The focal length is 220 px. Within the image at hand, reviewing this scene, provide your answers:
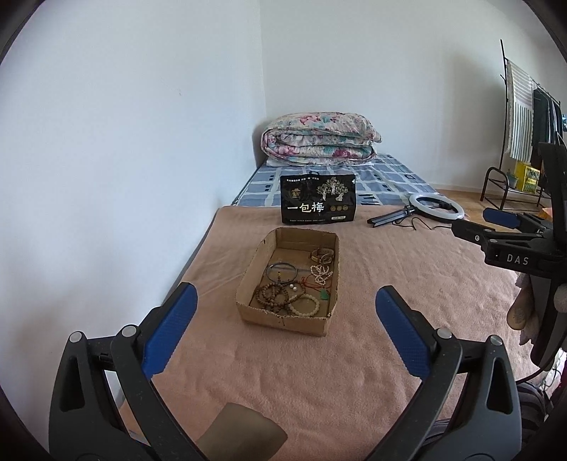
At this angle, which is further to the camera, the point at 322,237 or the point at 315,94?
the point at 315,94

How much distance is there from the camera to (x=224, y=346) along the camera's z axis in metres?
0.331

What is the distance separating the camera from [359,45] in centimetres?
121.5

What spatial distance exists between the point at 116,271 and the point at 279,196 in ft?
2.308

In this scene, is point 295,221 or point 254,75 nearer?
point 295,221

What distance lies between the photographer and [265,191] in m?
0.983

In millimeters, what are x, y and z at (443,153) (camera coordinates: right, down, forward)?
(1475, -648, 1554)

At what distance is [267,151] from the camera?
1244 millimetres

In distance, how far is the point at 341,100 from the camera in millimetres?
1480

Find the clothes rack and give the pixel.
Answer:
(521, 117)

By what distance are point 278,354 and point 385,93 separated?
1.852 m

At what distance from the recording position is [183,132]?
1.638 feet

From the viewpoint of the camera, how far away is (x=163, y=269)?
43.8 cm

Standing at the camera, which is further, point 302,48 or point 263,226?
point 302,48

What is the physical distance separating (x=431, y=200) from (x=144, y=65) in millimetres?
1081

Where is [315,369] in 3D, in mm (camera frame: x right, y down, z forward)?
(49, 231, 289)

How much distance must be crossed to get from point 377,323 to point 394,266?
181mm

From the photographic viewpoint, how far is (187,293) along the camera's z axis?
0.105 m
